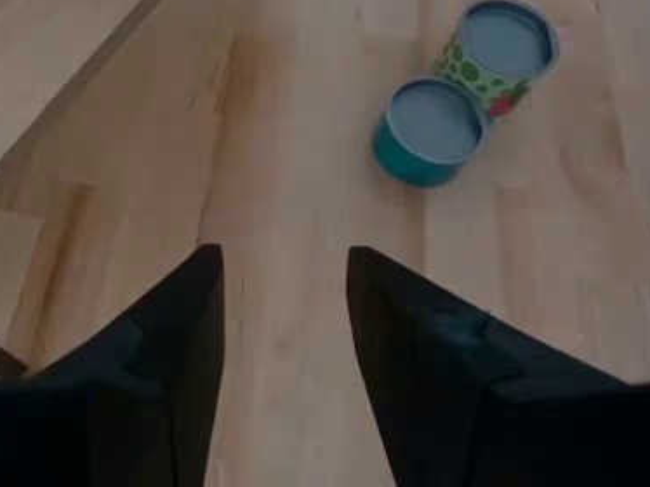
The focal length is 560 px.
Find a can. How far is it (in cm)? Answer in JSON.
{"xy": [431, 133], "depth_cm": 34.7}
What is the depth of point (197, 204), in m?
0.341
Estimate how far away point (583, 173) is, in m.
0.372
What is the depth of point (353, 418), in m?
0.291
